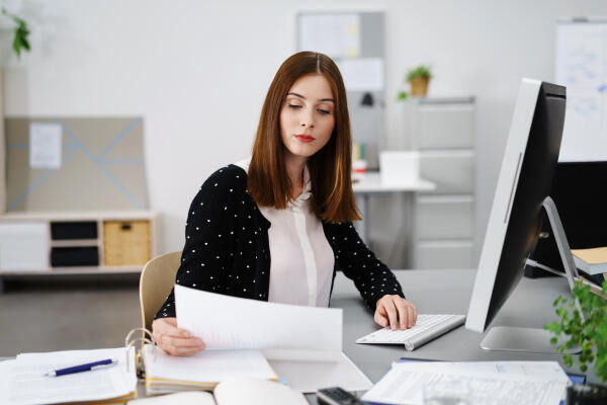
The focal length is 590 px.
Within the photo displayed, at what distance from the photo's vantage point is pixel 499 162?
5027mm

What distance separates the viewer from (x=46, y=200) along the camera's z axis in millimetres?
4887

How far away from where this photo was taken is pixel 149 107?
4898mm

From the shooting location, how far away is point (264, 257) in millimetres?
1452

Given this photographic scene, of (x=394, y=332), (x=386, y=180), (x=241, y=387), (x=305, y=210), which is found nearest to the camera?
(x=241, y=387)

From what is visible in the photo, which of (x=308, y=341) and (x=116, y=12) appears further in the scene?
(x=116, y=12)

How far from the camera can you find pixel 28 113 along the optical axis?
4.83 meters

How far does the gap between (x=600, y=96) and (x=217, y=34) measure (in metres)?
3.21

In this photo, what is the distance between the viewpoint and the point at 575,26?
4.71 meters

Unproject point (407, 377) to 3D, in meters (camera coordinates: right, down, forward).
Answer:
(0.18, 0.29, 1.00)

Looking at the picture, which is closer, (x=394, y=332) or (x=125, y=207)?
(x=394, y=332)

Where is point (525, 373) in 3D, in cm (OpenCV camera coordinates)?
(38, 29, 101)

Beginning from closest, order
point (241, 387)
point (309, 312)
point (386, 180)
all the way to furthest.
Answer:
point (241, 387), point (309, 312), point (386, 180)

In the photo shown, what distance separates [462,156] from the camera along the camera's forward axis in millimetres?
4523

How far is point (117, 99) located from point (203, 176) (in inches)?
37.2

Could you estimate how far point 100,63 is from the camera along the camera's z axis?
4.83 m

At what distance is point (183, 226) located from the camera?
16.5 ft

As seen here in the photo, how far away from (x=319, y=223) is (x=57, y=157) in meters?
3.94

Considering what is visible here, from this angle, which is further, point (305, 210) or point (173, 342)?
point (305, 210)

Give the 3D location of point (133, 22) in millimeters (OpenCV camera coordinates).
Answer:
(-1396, -1471, 4832)

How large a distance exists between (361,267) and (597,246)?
0.68 m

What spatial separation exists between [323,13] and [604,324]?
173 inches

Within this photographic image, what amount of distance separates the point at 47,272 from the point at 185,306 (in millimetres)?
4042
